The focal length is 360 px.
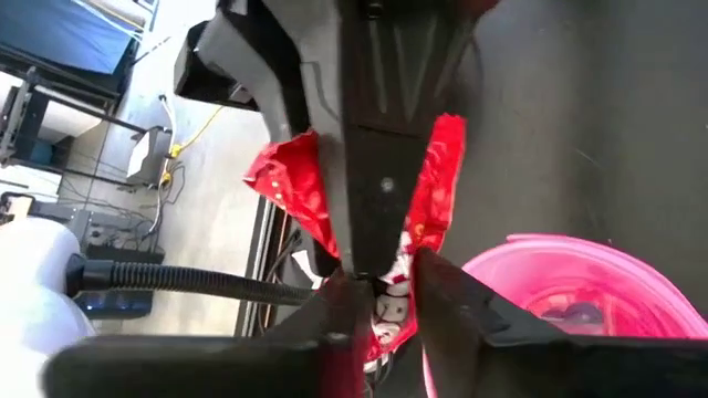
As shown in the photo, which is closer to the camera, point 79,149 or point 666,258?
point 666,258

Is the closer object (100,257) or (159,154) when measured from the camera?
(100,257)

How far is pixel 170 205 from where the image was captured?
8.915ft

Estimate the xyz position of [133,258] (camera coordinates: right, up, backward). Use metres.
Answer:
(-1.545, -0.385, -2.452)

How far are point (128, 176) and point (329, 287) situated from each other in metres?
3.470

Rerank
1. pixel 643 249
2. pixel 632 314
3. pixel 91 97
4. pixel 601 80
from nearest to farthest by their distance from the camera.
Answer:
pixel 632 314
pixel 643 249
pixel 601 80
pixel 91 97

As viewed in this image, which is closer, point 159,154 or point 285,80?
point 285,80

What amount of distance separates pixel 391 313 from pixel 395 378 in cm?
29.8

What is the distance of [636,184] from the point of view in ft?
0.904

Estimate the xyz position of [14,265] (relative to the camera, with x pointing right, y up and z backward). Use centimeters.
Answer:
(-21.4, -4.0, -22.2)

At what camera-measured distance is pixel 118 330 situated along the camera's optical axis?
8.969 feet

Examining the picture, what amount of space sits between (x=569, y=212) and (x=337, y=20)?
296mm

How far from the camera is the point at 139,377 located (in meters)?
0.036

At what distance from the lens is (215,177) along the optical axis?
2.398 m

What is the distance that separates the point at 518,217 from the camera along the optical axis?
1.069 feet

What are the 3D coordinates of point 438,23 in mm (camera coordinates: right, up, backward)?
(20, 43, -85)

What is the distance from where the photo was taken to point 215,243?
2197 millimetres

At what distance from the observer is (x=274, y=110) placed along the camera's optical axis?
0.330ft

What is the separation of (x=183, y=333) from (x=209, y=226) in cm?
67.6

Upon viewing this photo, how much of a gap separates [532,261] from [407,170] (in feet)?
0.597

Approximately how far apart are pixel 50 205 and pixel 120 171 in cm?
80.0

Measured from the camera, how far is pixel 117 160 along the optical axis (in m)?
3.275

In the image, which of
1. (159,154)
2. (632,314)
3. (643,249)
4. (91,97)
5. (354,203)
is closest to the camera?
(354,203)
